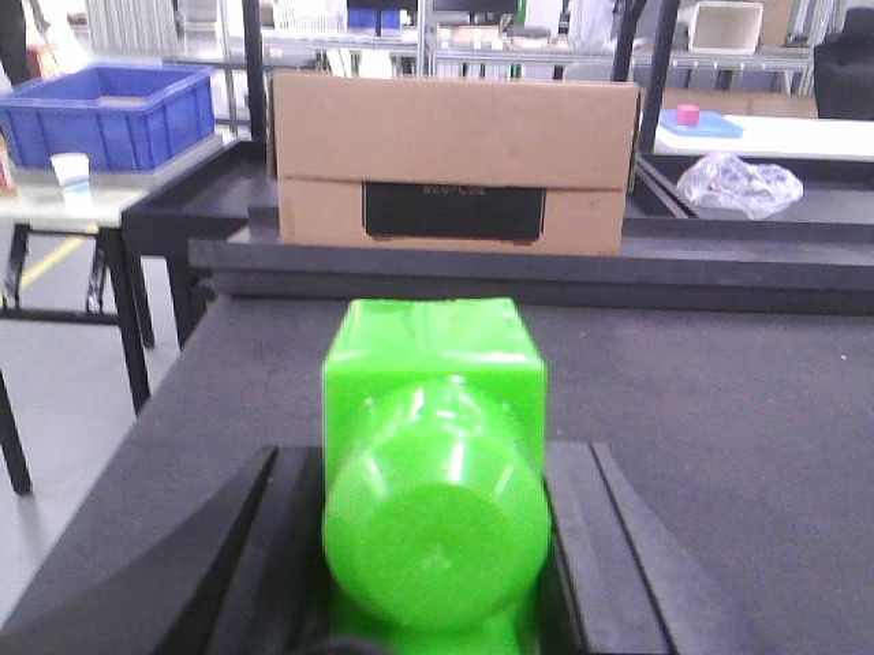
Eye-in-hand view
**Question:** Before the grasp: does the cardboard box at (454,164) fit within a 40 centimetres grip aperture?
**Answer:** yes

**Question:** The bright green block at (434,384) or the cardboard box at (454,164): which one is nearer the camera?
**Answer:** the bright green block

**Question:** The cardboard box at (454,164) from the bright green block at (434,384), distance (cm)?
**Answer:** 79.1 centimetres

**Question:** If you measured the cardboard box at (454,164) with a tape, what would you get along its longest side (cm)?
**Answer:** 45.1 centimetres

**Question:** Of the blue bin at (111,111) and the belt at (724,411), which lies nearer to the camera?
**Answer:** the belt

